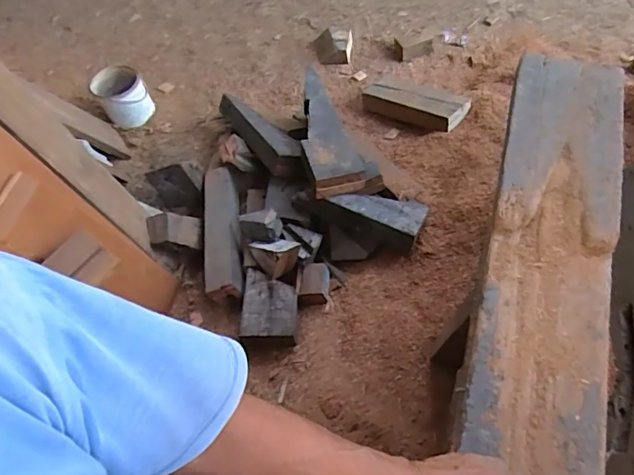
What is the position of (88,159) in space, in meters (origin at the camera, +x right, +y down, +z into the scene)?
(-0.557, -0.195, 1.273)

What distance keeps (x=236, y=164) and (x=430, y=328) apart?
0.792m

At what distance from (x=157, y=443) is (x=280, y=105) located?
66.97 inches

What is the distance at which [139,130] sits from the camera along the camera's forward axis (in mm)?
1859

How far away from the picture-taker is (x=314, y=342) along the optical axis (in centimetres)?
141.2

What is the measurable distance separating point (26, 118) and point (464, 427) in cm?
103.6

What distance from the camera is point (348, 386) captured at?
1.315 metres

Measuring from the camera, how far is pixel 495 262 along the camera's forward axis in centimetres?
73.9

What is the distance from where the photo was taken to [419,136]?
5.468 feet

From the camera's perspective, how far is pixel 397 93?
173.9 centimetres

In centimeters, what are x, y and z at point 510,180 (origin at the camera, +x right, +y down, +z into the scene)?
(31.4, -9.3, 78.0)

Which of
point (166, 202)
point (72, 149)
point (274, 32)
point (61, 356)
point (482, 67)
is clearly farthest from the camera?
point (274, 32)

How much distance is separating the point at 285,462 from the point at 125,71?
1712 mm

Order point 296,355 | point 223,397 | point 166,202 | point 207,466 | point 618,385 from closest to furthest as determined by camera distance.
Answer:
1. point 223,397
2. point 207,466
3. point 618,385
4. point 296,355
5. point 166,202

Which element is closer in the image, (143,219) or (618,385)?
(618,385)

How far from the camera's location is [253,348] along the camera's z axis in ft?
4.621

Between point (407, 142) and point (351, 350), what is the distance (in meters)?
0.733

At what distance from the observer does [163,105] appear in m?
1.978

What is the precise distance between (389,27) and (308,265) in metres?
1.180

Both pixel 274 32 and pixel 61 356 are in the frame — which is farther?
pixel 274 32

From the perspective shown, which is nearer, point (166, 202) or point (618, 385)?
point (618, 385)

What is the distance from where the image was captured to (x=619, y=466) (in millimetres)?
778

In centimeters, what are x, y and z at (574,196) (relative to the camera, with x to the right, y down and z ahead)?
(41.3, -6.6, 76.3)
